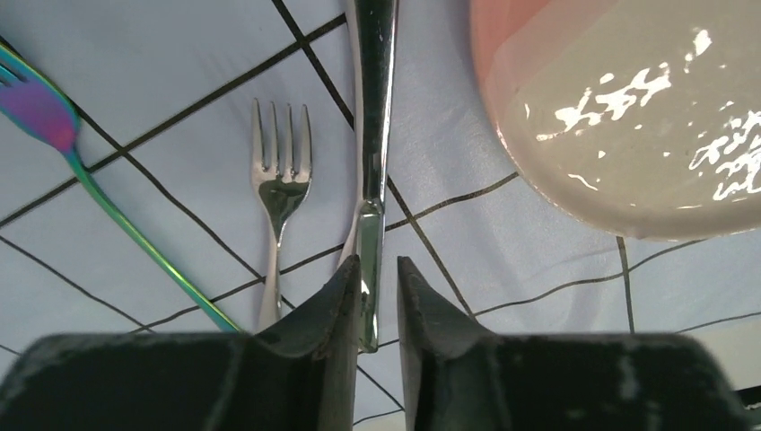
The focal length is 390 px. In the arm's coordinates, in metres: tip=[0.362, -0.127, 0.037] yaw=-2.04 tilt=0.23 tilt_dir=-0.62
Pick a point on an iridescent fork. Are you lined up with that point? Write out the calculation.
Iridescent fork: at (35, 105)
Where the gripper would land: (376, 231)
Gap right in the image ≈ -0.115 m
Gap up in the image ≈ 0.057 m
Image right, in the arm's axes = (cos(yaw), sin(yaw)) = (cos(-2.04), sin(-2.04)) = (-0.452, -0.892)
Image up, in the arm's axes = (-sin(yaw), cos(yaw)) = (0.892, -0.452)
Move = gap right × image right + gap up × image up = -0.115 × (-0.452, -0.892) + 0.057 × (0.892, -0.452) = (0.103, 0.077) m
Goal = tip + move = (0.362, -0.127) + (0.103, 0.077) = (0.465, -0.050) m
Length of the move = √(0.103² + 0.077²) = 0.129 m
Lined up (within 0.02 m)? 0.129 ≥ 0.02, so no
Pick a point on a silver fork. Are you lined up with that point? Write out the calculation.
Silver fork: at (281, 183)
Where the gripper would land: (376, 231)
Gap right in the image ≈ -0.038 m
Gap up in the image ≈ 0.021 m
Image right, in the arm's axes = (cos(yaw), sin(yaw)) = (cos(-2.04), sin(-2.04)) = (-0.452, -0.892)
Image up, in the arm's axes = (-sin(yaw), cos(yaw)) = (0.892, -0.452)
Move = gap right × image right + gap up × image up = -0.038 × (-0.452, -0.892) + 0.021 × (0.892, -0.452) = (0.036, 0.024) m
Goal = tip + move = (0.362, -0.127) + (0.036, 0.024) = (0.398, -0.103) m
Length of the move = √(0.036² + 0.024²) = 0.043 m
Lined up (within 0.02 m)? 0.043 ≥ 0.02, so no
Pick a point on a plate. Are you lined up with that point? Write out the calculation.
Plate: at (619, 81)
Where the gripper would land: (376, 231)
Gap right in the image ≈ 0.081 m
Gap up in the image ≈ 0.063 m
Image right, in the arm's axes = (cos(yaw), sin(yaw)) = (cos(-2.04), sin(-2.04)) = (-0.452, -0.892)
Image up, in the arm's axes = (-sin(yaw), cos(yaw)) = (0.892, -0.452)
Move = gap right × image right + gap up × image up = 0.081 × (-0.452, -0.892) + 0.063 × (0.892, -0.452) = (0.020, -0.101) m
Goal = tip + move = (0.362, -0.127) + (0.020, -0.101) = (0.382, -0.228) m
Length of the move = √(0.020² + (-0.101)²) = 0.103 m
Lined up (within 0.02 m)? 0.103 ≥ 0.02, so no
